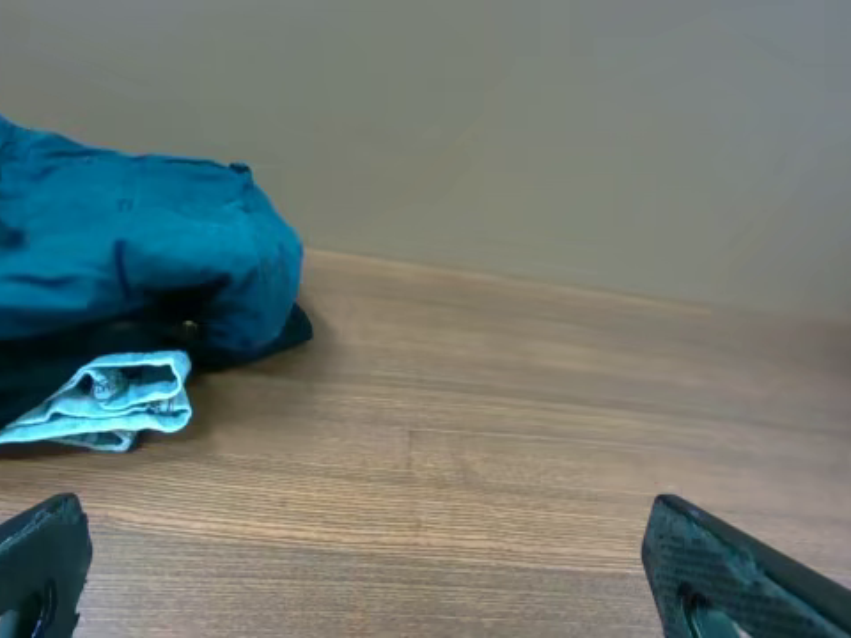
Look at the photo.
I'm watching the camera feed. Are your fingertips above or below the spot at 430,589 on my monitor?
Above
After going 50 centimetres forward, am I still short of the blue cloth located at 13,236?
Nope
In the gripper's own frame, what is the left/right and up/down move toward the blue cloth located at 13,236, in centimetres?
left: 19.8 / down: 2.5
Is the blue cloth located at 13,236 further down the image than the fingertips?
Nope
